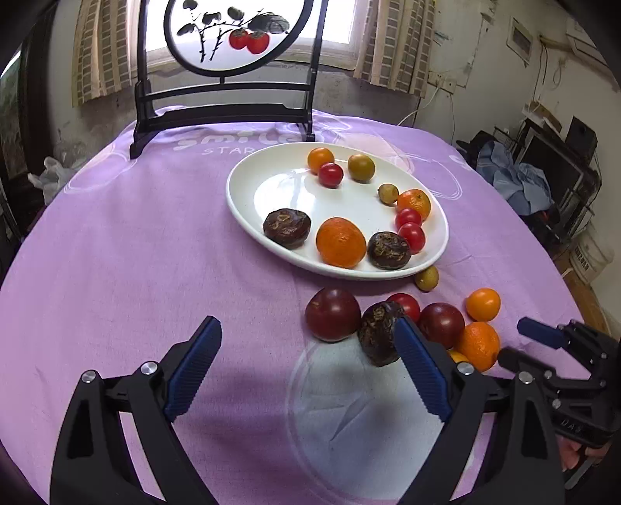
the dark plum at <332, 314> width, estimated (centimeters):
3.9
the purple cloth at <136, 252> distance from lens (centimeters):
19.4
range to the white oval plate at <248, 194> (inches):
10.1
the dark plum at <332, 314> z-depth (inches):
6.0
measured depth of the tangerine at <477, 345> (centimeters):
14.1
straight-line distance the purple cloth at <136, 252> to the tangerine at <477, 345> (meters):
0.317
